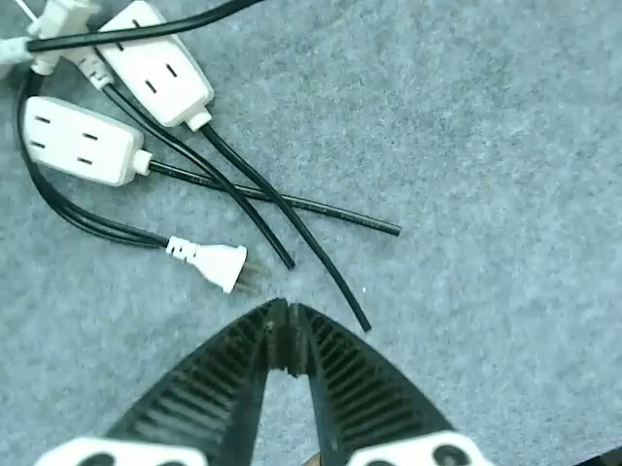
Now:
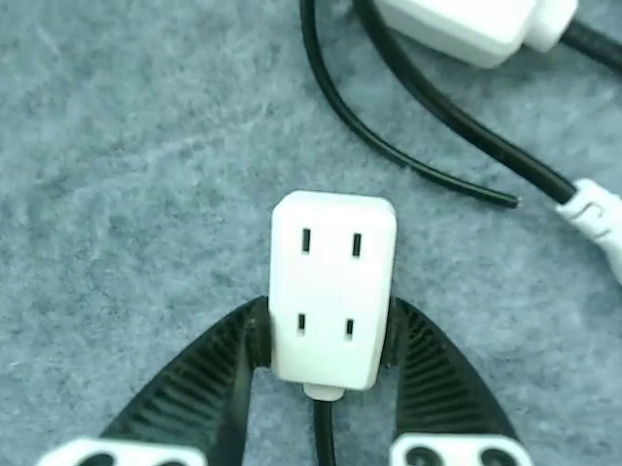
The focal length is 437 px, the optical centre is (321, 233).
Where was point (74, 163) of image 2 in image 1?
out of view
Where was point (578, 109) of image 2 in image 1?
[175, 200]
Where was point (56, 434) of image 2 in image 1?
out of view
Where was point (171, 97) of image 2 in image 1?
out of view
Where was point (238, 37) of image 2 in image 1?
[10, 183]
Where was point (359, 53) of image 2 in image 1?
[70, 185]
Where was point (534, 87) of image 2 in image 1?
[154, 192]
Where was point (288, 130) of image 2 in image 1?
[46, 224]
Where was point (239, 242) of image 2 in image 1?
[37, 281]
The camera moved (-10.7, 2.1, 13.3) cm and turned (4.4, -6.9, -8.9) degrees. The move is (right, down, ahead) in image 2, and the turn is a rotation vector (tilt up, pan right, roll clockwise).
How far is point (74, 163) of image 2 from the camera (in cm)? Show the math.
In image 1: out of view, so can't triangulate
Estimated depth: about 12.8 cm
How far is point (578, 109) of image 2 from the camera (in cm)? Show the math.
In image 1: (175, 200)
Lens distortion: small
Corrected for the turn = (175, 200) rotated by (-4.4, 6.9, 8.9) degrees = (236, 217)
Disparity in x = 236 - 578 = -342 px
Pixels from centre = 236 - 321 = -85 px
Depth = (focal length * move right - pixels from centre * move ahead) / disparity = (437 * (-10.7) - (-85) * 13.3) / (-342) = (-4675.9 - (-1130.5)) / (-342) = -3545.4 / (-342) = 10.4 cm
